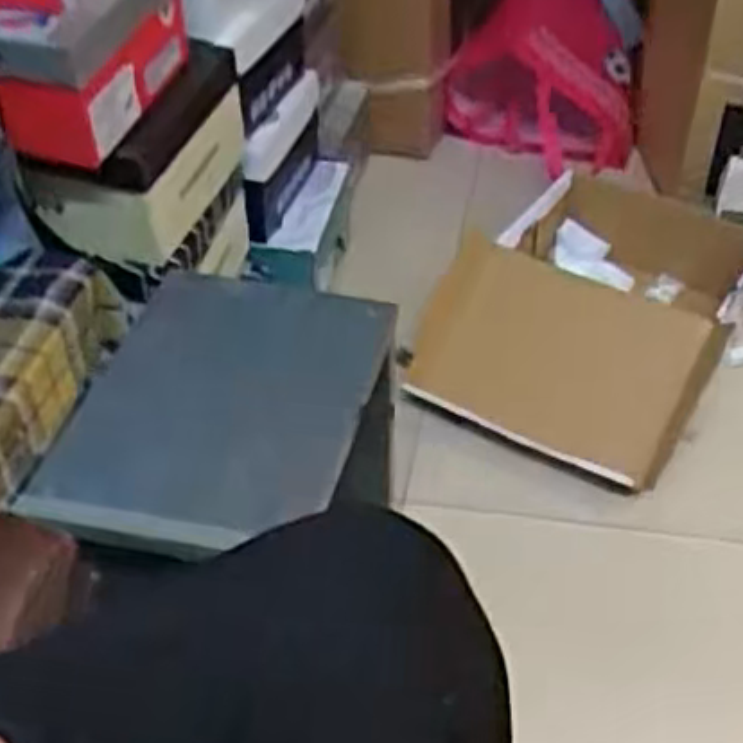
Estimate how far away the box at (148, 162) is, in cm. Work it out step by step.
Edge pixels: (41, 222), (237, 82)
Real size ~ 23.5 cm
Size in the image = sqrt((237 - 41)**2 + (222 - 82)**2) = 241 px
Focal length ~ 1130 px
Depth = focal length * real size / size in the image = 1130 * 23.5 / 241 = 110.2 cm
